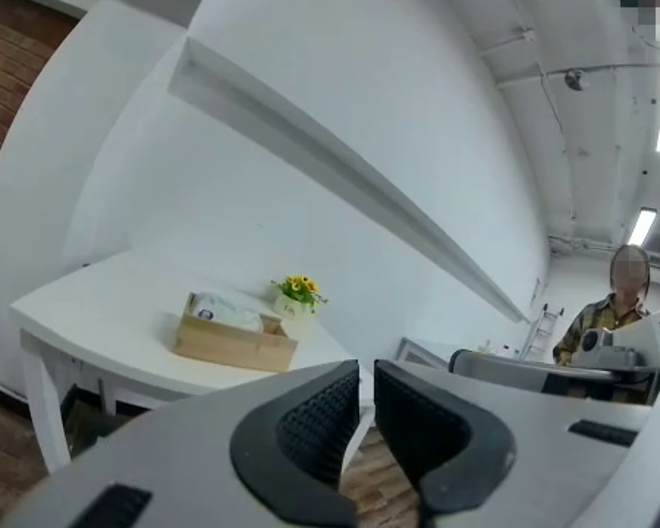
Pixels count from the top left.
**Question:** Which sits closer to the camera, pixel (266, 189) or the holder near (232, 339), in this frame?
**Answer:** holder near (232, 339)

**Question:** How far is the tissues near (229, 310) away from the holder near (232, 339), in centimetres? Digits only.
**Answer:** 6.6

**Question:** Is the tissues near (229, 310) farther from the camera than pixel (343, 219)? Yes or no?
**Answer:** No.

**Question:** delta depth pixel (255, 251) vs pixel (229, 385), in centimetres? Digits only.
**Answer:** 54.0

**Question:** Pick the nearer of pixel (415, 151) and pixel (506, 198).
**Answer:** pixel (415, 151)

